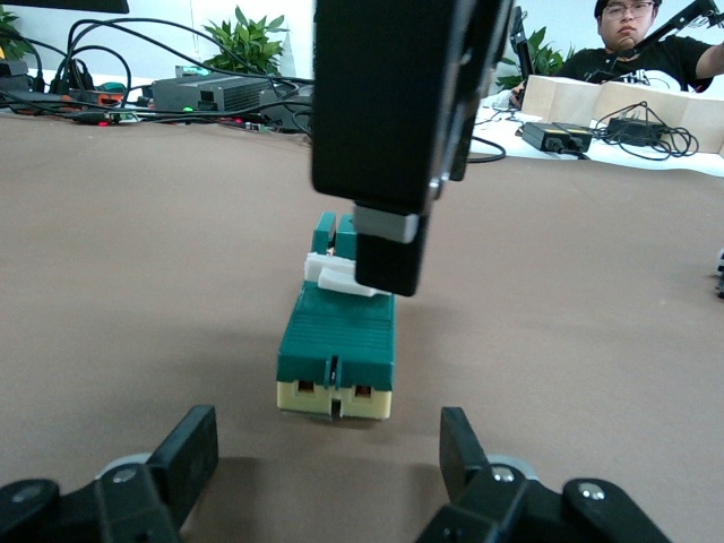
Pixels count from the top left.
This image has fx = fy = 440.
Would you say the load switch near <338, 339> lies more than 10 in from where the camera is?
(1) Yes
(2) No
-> 2
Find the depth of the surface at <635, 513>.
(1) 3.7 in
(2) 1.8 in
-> 1
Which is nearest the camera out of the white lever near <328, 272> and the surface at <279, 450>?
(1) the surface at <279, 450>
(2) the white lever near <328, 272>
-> 1
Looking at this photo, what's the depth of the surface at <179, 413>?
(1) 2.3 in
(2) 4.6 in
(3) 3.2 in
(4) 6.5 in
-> 4
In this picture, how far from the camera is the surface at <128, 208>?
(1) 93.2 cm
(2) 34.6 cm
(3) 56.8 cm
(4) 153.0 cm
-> 2
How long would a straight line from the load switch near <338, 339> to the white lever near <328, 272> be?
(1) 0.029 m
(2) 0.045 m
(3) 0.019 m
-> 1
